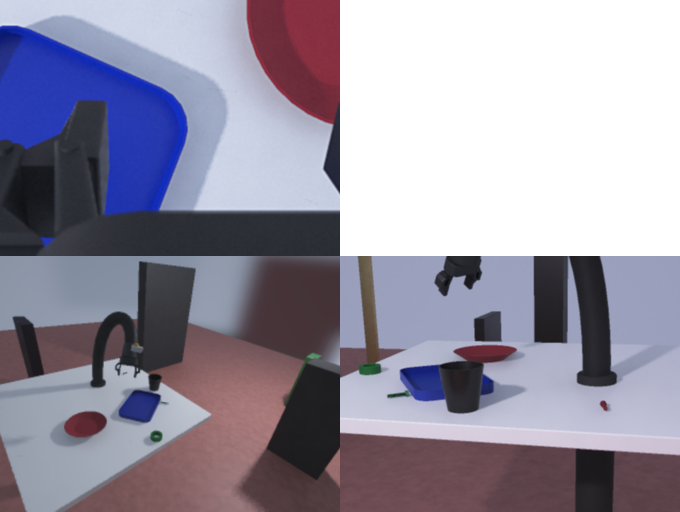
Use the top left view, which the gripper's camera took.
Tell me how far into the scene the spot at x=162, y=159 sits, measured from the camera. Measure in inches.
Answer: 13.0in
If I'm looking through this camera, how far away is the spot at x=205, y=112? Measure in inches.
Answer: 13.5in
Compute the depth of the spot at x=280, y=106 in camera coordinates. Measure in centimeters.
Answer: 35.9cm
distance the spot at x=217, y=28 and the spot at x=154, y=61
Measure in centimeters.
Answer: 6.2cm
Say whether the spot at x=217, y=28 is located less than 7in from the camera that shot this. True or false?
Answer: false
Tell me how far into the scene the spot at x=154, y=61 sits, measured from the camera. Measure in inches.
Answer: 13.3in
